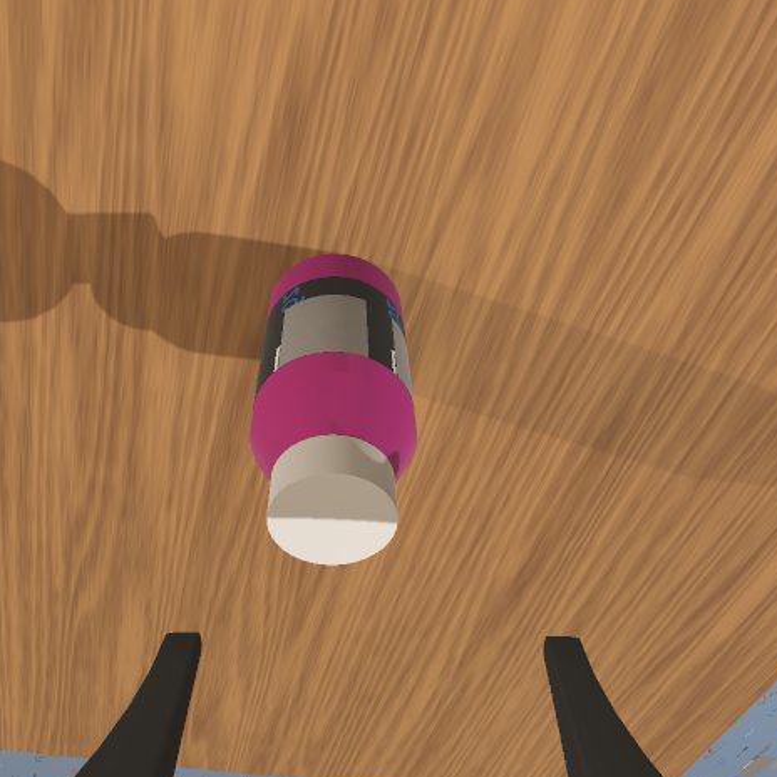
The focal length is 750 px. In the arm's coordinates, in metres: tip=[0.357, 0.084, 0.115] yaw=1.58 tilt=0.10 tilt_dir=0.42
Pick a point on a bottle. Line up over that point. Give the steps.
Bottle: pixel (334, 409)
Spot straight below the gripper: (368, 530)
Error right in the picture ≈ -0.007 m
Error up in the picture ≈ 0.020 m
Picture right, in the arm's axes = (cos(yaw), sin(yaw)) = (cos(1.58), sin(1.58)) = (-0.009, 1.000)
Picture up, in the arm's axes = (-sin(yaw), cos(yaw)) = (-1.000, -0.009)
Move = error right · picture right + error up · picture up = -0.007 · (-0.009, 1.000) + 0.020 · (-1.000, -0.009) = (-0.020, -0.007) m
Goal = tip + move = (0.357, 0.084) + (-0.020, -0.007) = (0.337, 0.077) m
Distance to move = √((-0.020)² + (-0.007)²) = 0.021 m
Lined up already (within 0.02 m)? 0.021 ≥ 0.02, so no
